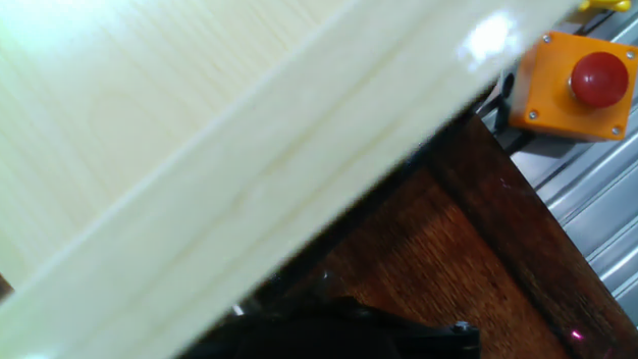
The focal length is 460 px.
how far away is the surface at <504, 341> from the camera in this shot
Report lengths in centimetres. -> 41.3 cm
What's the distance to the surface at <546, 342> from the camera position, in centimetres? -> 41.2 cm
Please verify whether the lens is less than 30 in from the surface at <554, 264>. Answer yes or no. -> yes
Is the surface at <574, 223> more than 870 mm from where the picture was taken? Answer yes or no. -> no
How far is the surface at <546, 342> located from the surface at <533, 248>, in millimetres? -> 85 mm
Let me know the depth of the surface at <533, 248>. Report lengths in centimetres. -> 41.0 cm
